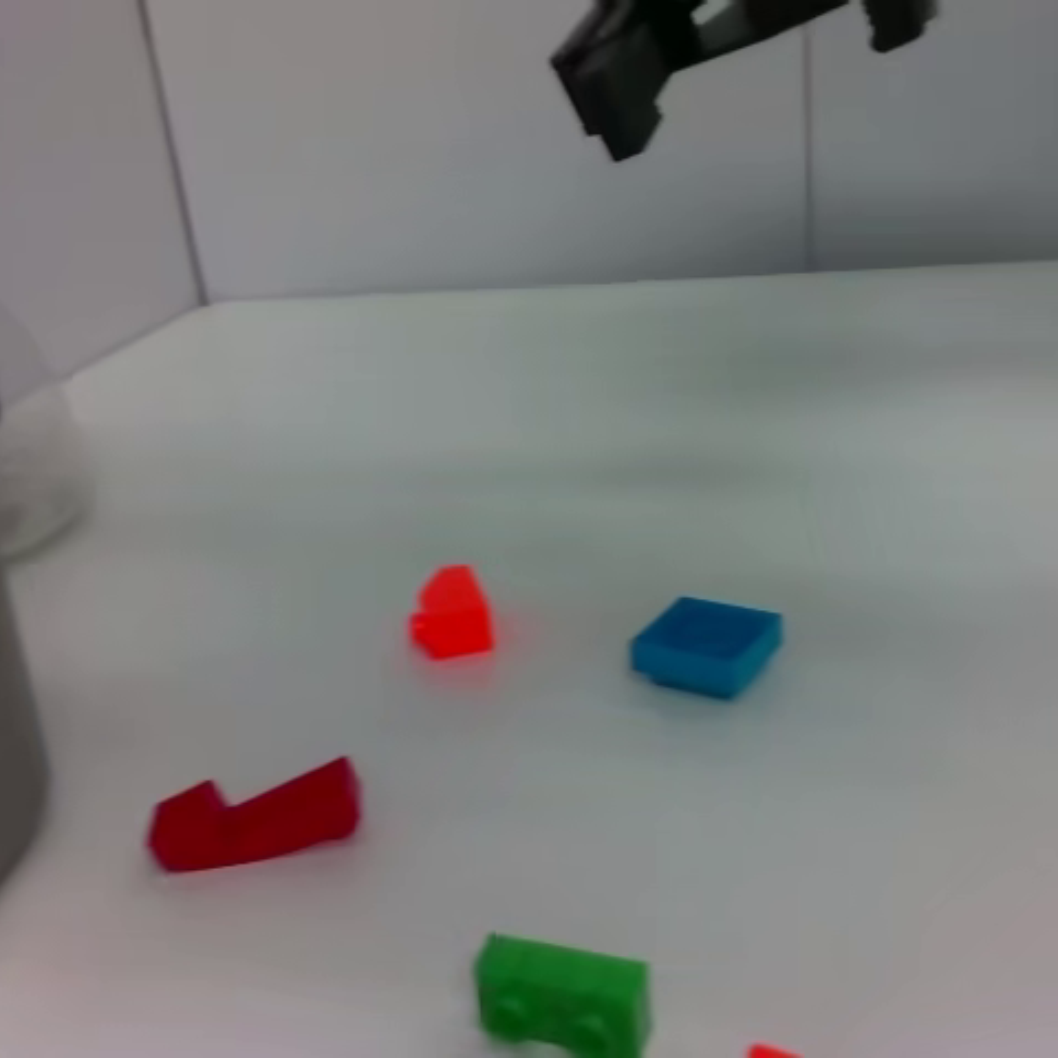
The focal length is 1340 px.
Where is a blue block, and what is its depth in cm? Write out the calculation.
Pixel: (704, 649)
Edge pixels: (637, 635), (767, 659)
Size in pixels = sqrt((767 - 637)^2 + (659 - 635)^2) = 132 px
Real size: about 3.5 cm
Distance = focal length * real size / size in pixels = 1340 * 3.5 / 132 = 35.5 cm
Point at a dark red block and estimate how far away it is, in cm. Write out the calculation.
Pixel: (195, 836)
Edge pixels: (147, 837), (358, 799)
Size in pixels = sqrt((358 - 147)^2 + (837 - 799)^2) = 214 px
Real size: about 4.9 cm
Distance = focal length * real size / size in pixels = 1340 * 4.9 / 214 = 30.7 cm
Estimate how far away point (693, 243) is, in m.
0.817
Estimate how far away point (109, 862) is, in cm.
32.3
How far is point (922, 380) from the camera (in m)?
0.583
